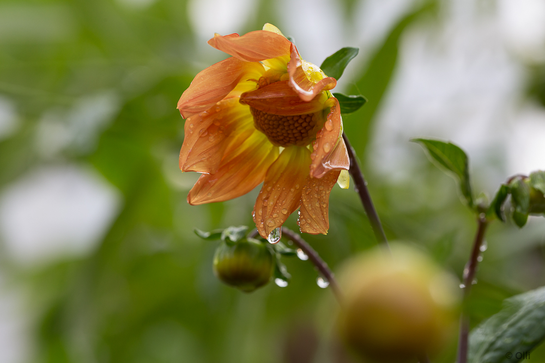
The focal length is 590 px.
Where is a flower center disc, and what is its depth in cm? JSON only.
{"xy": [286, 127], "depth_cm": 19.3}
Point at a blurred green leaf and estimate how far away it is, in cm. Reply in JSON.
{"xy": [450, 162], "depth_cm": 19.4}
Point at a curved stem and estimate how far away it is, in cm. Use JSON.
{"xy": [364, 194], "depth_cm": 16.9}
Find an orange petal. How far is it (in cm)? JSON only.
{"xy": [282, 190], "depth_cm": 18.1}
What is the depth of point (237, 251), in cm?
19.2
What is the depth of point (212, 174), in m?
0.19
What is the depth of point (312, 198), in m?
0.17
